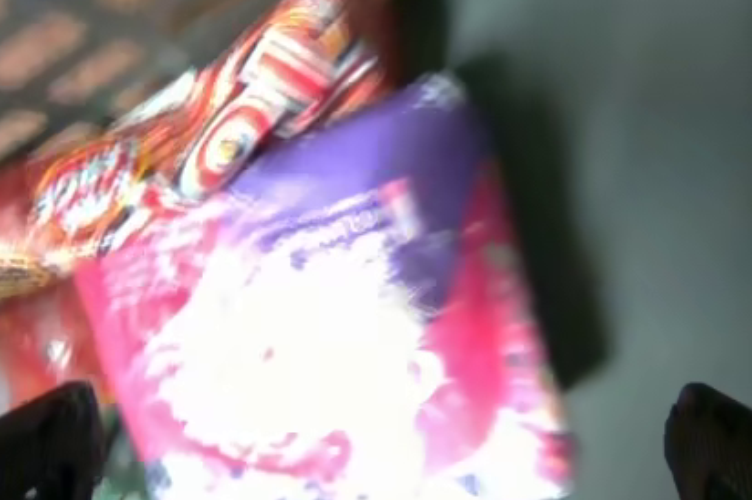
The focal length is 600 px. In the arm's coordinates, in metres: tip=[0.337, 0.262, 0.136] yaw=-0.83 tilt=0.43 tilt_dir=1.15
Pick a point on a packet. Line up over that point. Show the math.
Packet: at (318, 340)
Where the gripper would land: (435, 284)
Error right in the picture ≈ -0.027 m
Error up in the picture ≈ -0.007 m
Picture right, in the arm's axes = (cos(yaw), sin(yaw)) = (cos(-0.83), sin(-0.83)) = (0.675, -0.738)
Picture up, in the arm's axes = (-sin(yaw), cos(yaw)) = (0.738, 0.675)
Move = error right × picture right + error up × picture up = -0.027 × (0.675, -0.738) + (-0.007) × (0.738, 0.675) = (-0.023, 0.015) m
Goal = tip + move = (0.337, 0.262) + (-0.023, 0.015) = (0.314, 0.277) m
Distance to move = √((-0.023)² + 0.015²) = 0.027 m
Lined up already (within 0.02 m)? 0.027 ≥ 0.02, so no
